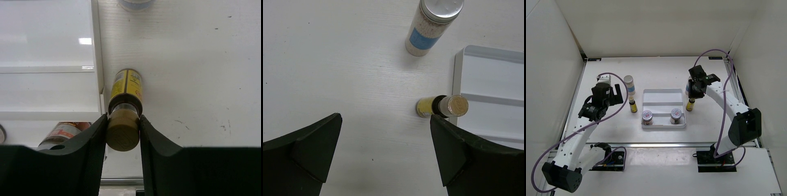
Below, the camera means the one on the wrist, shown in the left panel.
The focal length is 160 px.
Question: Report the depth value at the white tray at pixel <49, 41>.
Answer: About 23.5 centimetres

Question: Which is more close to camera, pixel <155, 25> or the slim yellow bottle at pixel <127, 87>?
Answer: The slim yellow bottle at pixel <127, 87>

Question: Does the camera see pixel <73, 102> at a greater distance than pixel <84, 155>?
Answer: Yep

Question: Pixel <128, 34> is how far from the camera?
Answer: About 23.5 centimetres

Question: How far is pixel <254, 40> from where the picture was taken?
Answer: About 23.5 centimetres

